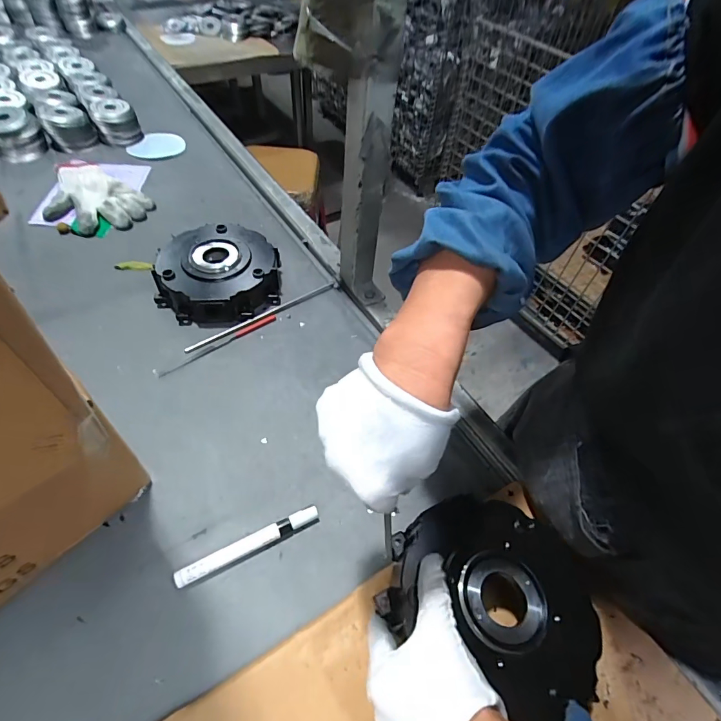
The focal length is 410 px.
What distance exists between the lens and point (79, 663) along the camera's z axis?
35.1 cm

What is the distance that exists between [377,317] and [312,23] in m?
0.347

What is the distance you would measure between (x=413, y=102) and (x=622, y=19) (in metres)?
2.097

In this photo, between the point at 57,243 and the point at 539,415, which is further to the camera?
the point at 57,243

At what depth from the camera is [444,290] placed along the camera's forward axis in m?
0.257

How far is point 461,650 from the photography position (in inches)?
11.52

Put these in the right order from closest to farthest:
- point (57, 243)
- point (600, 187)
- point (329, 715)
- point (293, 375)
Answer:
point (600, 187) < point (329, 715) < point (293, 375) < point (57, 243)

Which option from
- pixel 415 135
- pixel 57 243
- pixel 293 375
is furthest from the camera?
pixel 415 135

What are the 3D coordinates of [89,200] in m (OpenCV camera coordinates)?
(-0.468, -0.276, 0.708)

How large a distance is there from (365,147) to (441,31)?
6.510 feet

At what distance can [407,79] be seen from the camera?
192.9 centimetres

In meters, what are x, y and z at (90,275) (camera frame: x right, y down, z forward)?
(-0.412, -0.130, 0.625)

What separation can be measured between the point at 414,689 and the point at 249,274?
19.85 inches

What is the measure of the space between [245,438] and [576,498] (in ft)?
1.167

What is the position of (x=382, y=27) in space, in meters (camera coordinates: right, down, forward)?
(0.021, -0.308, 0.378)

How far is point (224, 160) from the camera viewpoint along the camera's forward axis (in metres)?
0.834

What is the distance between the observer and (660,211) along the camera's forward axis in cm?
23.7

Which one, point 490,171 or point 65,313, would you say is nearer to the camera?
point 490,171

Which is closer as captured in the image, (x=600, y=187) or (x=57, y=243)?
(x=600, y=187)

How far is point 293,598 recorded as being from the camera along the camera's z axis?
0.388 meters

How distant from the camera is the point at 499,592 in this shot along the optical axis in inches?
15.57

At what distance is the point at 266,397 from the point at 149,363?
16.1cm

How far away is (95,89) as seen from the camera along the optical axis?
0.857 meters
